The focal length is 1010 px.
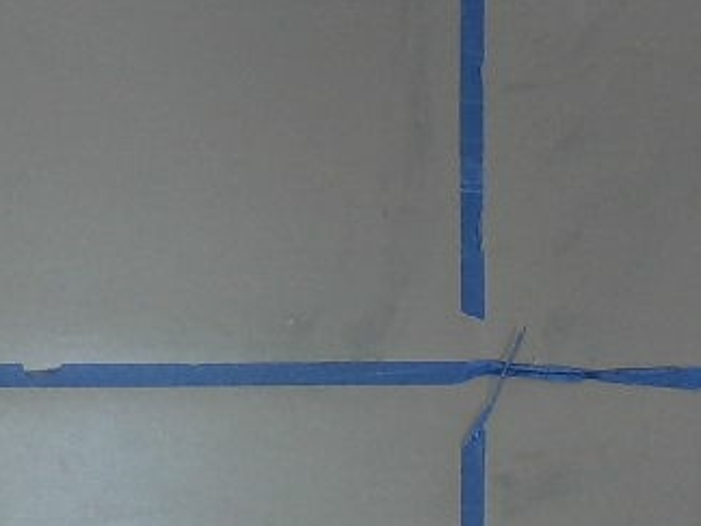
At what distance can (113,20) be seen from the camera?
1.431 feet

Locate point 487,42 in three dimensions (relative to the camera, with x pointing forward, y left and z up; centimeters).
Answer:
(42.5, -5.8, 9.2)

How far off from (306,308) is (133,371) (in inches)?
3.08

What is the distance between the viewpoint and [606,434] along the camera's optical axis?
0.422 metres

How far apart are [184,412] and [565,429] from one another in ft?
0.537

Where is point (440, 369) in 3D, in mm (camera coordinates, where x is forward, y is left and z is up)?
(427, -38, -45)

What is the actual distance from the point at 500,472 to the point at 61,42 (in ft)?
0.844

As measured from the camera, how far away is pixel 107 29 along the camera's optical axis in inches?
17.18

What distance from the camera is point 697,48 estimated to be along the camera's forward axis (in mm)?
419

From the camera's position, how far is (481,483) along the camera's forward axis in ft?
1.399

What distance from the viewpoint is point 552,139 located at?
423mm

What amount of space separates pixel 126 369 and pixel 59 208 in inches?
2.85

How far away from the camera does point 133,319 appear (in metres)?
0.437

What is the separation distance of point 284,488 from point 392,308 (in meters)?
0.091

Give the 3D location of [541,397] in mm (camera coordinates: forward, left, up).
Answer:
(424, -82, -57)

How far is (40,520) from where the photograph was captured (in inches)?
17.36

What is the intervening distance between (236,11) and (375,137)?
7.6 cm

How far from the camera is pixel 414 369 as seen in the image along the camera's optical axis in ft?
1.405
